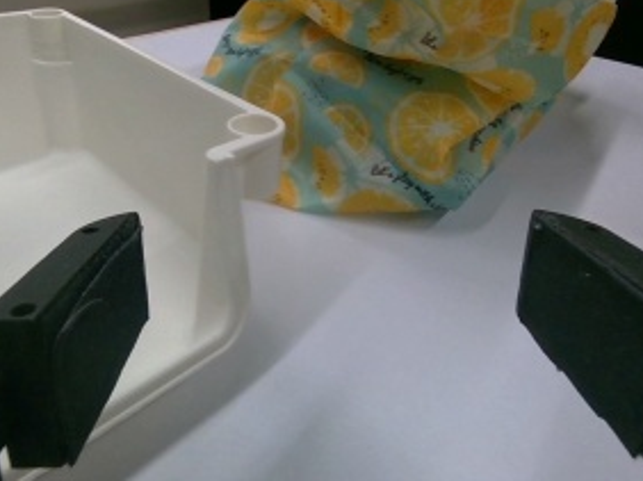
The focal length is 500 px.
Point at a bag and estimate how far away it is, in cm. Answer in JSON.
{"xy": [418, 80], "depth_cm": 24.9}
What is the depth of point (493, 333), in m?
0.20
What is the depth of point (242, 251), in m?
0.17
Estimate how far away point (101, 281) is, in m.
0.08
